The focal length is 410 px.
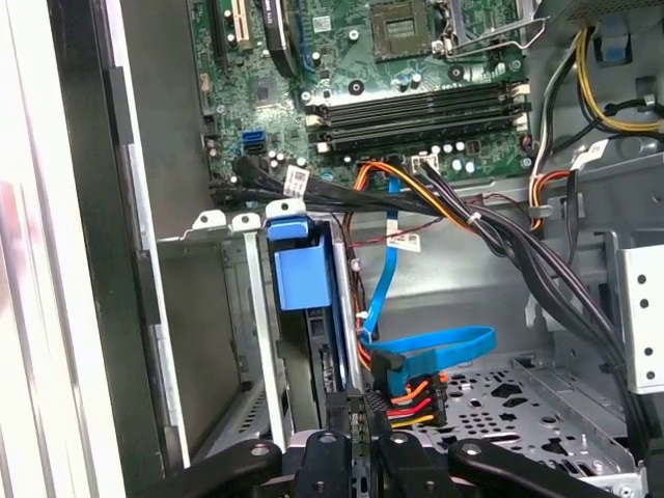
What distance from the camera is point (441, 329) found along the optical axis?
33.5cm

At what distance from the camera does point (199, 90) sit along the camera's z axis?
12.38 inches

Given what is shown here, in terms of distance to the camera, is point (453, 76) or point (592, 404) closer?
point (592, 404)

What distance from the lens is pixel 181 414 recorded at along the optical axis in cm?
17.6

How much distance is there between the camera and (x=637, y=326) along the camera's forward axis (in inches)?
6.57

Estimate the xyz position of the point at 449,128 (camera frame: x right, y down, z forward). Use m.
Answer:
(0.084, -0.087, 0.285)

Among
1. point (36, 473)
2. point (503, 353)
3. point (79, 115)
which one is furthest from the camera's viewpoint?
point (36, 473)

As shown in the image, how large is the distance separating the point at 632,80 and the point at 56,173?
470 millimetres

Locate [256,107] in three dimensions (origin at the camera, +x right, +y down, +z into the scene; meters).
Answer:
(-0.056, -0.112, 0.316)

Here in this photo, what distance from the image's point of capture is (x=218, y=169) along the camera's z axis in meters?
0.318

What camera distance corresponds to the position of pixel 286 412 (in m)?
0.191

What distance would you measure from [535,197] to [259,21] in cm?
24.2

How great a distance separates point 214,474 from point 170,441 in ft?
0.310

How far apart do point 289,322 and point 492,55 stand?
9.95 inches

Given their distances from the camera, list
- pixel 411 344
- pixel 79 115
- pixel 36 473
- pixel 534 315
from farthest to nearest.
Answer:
pixel 36 473 → pixel 534 315 → pixel 411 344 → pixel 79 115

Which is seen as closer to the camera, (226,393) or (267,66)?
(226,393)

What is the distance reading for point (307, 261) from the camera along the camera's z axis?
0.588 feet

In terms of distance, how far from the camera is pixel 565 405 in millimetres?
238

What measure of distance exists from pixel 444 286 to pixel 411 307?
32 millimetres

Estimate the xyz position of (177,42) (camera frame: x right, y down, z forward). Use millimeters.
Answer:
(-106, -148, 285)

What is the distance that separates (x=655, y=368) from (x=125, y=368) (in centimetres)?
21.9

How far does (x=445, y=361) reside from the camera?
0.199 metres

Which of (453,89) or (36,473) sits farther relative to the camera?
(36,473)
